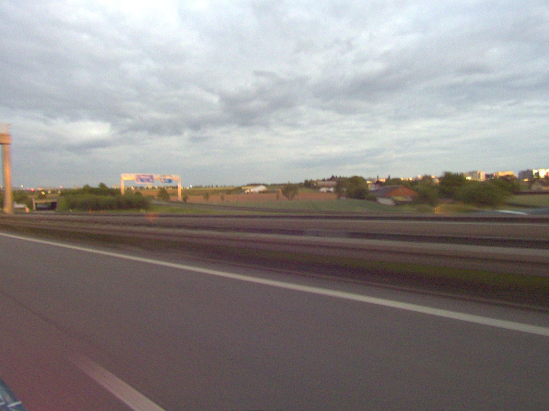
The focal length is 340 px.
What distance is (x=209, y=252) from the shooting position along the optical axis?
1071cm

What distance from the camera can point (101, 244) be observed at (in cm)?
1435

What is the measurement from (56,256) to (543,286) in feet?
42.4

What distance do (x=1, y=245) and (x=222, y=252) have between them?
1179cm

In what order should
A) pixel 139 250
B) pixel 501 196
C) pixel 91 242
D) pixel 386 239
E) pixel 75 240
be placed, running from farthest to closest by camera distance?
pixel 501 196 → pixel 75 240 → pixel 91 242 → pixel 139 250 → pixel 386 239

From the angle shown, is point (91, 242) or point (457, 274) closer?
point (457, 274)

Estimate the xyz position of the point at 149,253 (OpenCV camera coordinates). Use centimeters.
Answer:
(-455, 170, 1218)

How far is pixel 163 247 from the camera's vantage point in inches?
546

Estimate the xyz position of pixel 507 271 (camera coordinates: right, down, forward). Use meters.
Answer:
(3.46, 0.96, 5.28)

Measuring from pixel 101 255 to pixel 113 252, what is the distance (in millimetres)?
971

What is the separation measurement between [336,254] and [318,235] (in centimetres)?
385

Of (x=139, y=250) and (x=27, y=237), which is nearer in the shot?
(x=139, y=250)

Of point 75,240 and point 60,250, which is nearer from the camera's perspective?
point 60,250

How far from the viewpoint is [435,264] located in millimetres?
5874

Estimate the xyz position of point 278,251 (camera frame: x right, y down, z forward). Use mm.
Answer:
(91, 1047, 7951)

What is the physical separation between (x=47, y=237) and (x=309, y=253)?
1682cm

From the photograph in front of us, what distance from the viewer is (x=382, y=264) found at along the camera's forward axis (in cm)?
765

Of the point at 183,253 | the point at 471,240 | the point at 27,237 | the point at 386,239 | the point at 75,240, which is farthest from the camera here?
the point at 27,237

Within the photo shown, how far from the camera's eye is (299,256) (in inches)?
360

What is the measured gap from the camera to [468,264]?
5.54m

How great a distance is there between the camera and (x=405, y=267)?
7.30m

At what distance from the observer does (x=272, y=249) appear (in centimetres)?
809

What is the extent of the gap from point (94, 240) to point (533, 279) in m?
15.7
